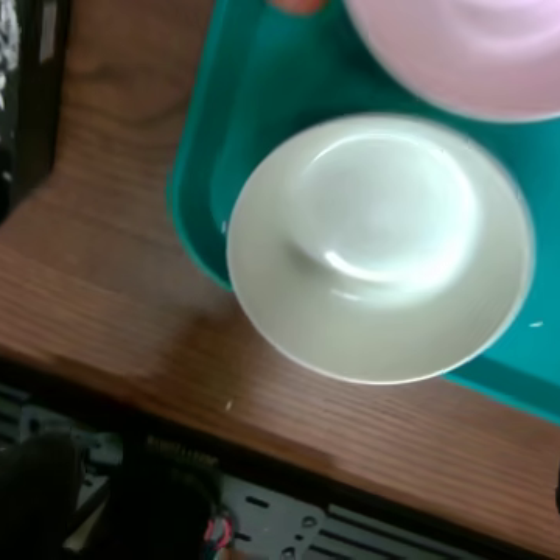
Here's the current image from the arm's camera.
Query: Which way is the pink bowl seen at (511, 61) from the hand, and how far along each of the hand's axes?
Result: Right: 7.0 cm, up: 6.3 cm and forward: 13.0 cm
